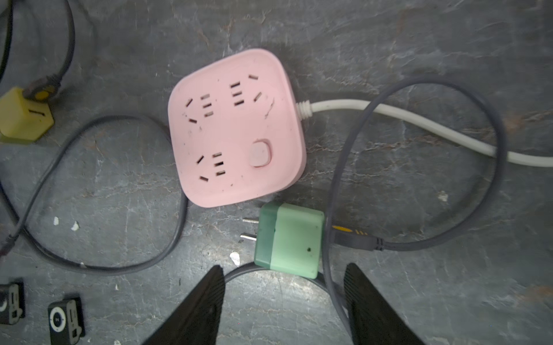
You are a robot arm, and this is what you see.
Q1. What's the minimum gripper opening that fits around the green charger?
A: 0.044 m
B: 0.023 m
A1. A

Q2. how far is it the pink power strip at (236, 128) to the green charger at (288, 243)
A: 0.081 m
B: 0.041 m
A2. A

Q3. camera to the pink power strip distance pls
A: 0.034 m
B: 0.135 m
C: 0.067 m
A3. B

